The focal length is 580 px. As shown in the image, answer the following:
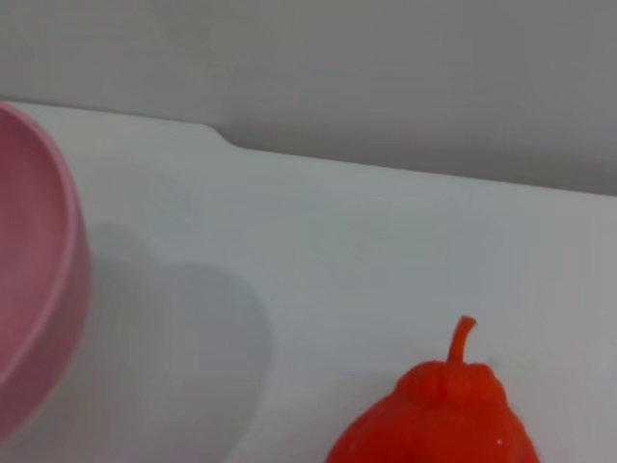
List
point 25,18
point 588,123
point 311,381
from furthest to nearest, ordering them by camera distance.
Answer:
point 25,18
point 588,123
point 311,381

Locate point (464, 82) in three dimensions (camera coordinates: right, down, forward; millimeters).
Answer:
(93, -94, 366)

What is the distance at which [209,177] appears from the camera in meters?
0.426

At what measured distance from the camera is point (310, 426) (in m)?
0.267

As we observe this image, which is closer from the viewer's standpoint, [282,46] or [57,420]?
[57,420]

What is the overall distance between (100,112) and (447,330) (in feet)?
1.248

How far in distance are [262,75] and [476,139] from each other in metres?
0.158

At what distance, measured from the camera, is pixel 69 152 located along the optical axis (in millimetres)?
481

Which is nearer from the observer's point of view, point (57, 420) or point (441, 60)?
point (57, 420)

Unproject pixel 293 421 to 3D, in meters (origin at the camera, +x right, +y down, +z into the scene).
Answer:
(-0.010, 0.087, 0.270)

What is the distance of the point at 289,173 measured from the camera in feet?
1.366

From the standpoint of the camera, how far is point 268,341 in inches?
12.04

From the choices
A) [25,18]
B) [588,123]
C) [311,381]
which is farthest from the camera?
[25,18]

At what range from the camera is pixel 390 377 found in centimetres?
28.0

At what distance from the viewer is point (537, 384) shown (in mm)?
267

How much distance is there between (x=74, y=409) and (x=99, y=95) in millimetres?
310

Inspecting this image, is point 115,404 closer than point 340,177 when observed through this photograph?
Yes

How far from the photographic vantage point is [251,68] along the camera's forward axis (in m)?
0.424

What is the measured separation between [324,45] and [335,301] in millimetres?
174

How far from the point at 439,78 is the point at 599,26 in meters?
0.094

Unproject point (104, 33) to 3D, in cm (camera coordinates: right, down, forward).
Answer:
(-16.2, -15.4, 45.5)

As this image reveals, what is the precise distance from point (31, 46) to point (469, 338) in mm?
433

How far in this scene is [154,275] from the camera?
357 millimetres
